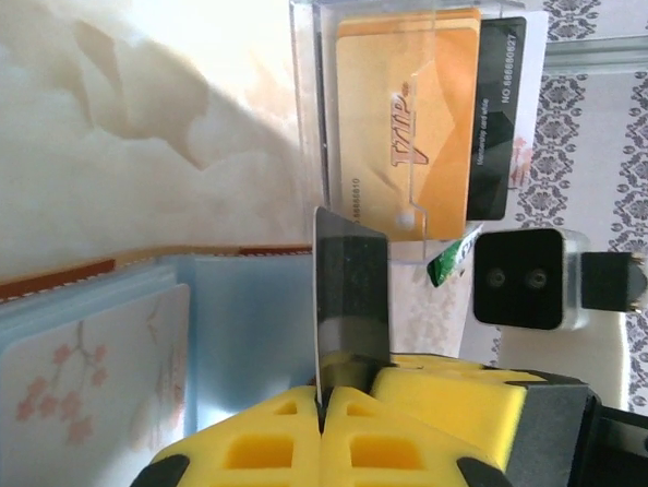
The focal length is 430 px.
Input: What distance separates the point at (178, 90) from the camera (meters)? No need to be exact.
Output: 0.11 meters, roughly.
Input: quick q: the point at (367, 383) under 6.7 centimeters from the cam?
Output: no
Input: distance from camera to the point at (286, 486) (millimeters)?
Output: Roughly 56 millimeters.
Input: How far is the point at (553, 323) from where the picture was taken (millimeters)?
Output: It's about 166 millimeters away.
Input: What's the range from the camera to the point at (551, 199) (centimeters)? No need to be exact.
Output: About 68 centimeters.
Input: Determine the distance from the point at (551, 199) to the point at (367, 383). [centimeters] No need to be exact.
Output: I'd say 67 centimeters.
